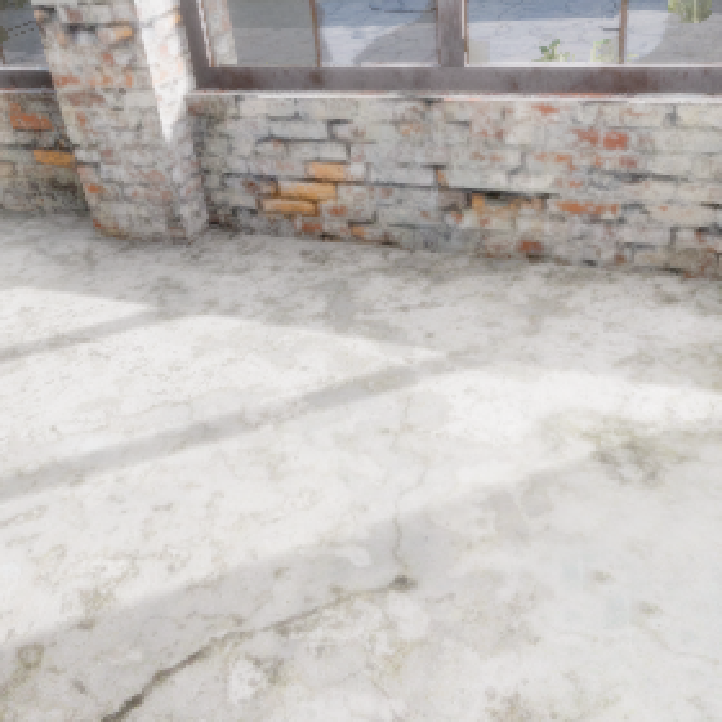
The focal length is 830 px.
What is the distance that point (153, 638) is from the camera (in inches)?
82.0

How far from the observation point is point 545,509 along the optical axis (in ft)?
7.65

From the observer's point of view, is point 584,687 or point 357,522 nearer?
point 584,687

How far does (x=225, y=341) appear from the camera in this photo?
3.24 m

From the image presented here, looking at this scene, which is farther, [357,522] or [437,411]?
[437,411]

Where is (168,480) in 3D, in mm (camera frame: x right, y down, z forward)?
(-607, 365, 2576)

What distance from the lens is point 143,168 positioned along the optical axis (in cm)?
389

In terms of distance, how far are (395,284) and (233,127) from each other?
1.12 metres

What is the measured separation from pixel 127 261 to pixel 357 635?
252 centimetres

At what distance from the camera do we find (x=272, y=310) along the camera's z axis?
11.2 ft

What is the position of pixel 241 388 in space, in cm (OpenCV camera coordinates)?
(-44, 9, 296)

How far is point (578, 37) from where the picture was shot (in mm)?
11699

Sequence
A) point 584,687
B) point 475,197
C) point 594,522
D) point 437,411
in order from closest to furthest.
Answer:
point 584,687
point 594,522
point 437,411
point 475,197

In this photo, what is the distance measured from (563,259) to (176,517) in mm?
1951

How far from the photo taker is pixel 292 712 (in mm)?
1882

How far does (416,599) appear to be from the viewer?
2112 mm

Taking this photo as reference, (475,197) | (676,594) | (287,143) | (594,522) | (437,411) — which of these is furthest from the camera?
(287,143)

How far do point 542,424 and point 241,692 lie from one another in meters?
1.23

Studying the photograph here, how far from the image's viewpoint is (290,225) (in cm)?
397

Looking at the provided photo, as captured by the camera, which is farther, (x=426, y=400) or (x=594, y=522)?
(x=426, y=400)

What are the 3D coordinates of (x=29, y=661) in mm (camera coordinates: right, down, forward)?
(-825, 734, 2056)

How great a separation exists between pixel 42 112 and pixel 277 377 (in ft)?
7.60

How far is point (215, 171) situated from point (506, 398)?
2003 millimetres
